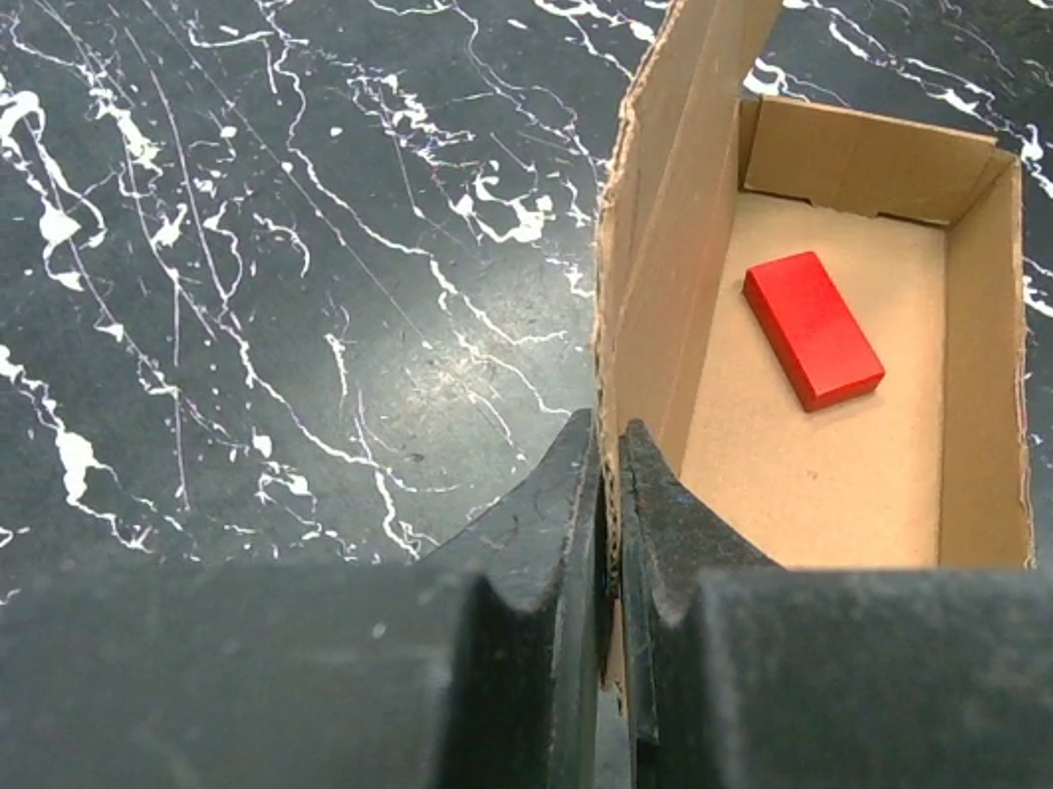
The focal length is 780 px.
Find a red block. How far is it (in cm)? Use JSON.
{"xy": [825, 353], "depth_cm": 27.8}
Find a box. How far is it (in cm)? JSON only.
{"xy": [905, 476], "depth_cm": 27.2}
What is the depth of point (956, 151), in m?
0.287
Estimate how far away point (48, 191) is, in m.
0.334
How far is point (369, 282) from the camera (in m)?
0.314
